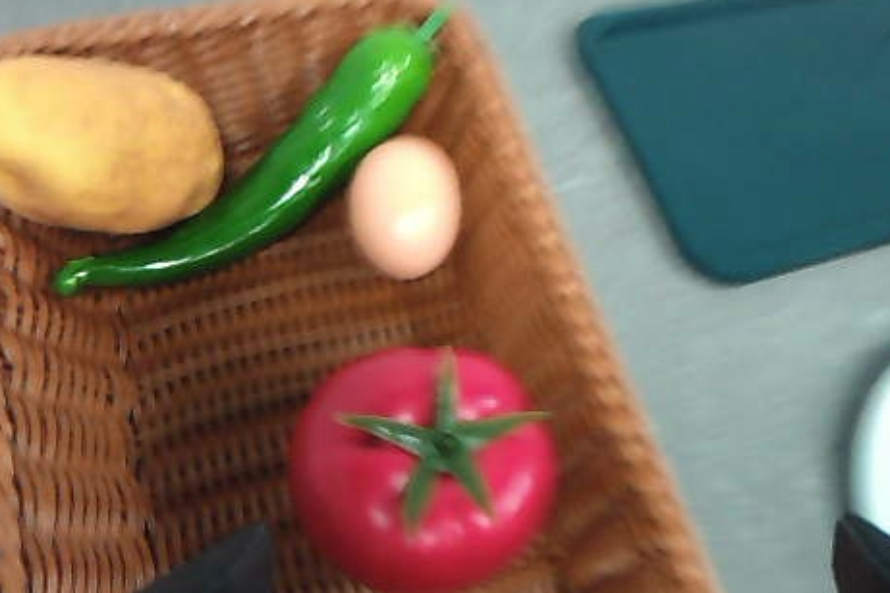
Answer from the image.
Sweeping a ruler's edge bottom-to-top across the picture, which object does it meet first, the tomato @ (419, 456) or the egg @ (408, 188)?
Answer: the tomato
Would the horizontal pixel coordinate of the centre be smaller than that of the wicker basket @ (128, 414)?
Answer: no
